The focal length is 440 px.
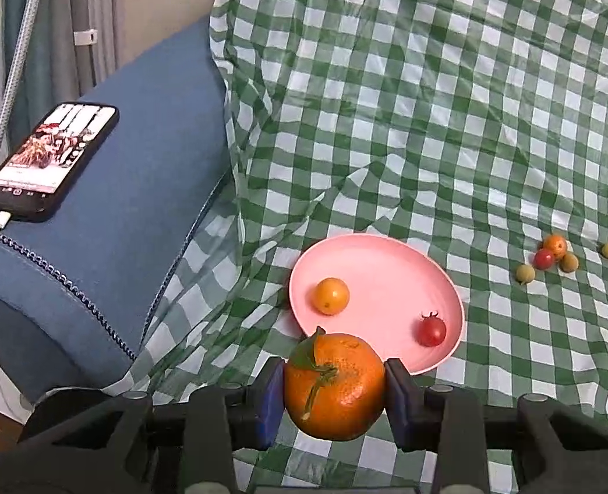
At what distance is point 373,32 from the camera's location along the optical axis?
0.658m

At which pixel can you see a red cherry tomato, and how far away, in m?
(431, 330), 0.442 m

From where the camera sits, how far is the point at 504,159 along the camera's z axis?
2.180 ft

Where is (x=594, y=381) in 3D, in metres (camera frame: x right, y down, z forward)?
(0.348, 0.161, 0.416)

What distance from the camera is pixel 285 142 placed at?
0.643 metres

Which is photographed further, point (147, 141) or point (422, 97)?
point (422, 97)

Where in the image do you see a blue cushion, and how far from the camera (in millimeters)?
(103,246), 317 millimeters

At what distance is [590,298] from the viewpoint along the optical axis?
0.539 m

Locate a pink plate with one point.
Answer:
[382, 290]

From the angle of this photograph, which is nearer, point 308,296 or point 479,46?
point 308,296

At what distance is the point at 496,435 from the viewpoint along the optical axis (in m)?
0.088

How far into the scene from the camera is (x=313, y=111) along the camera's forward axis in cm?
67.1

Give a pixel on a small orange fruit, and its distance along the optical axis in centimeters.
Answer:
(331,295), 44.5 centimeters

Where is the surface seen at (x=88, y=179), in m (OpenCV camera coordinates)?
(-0.185, -0.059, 0.334)

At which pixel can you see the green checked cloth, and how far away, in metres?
(523, 106), 0.656 metres

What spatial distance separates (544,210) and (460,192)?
15.7cm

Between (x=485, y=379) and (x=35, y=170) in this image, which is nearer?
(x=35, y=170)

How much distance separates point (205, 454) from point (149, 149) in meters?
0.374

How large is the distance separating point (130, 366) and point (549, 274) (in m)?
0.560

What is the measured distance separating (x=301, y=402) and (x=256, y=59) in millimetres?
588

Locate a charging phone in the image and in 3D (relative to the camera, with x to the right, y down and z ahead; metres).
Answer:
(50, 159), at (-0.218, -0.075, 0.320)

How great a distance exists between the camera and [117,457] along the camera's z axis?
66mm

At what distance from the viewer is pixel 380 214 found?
1.973 ft
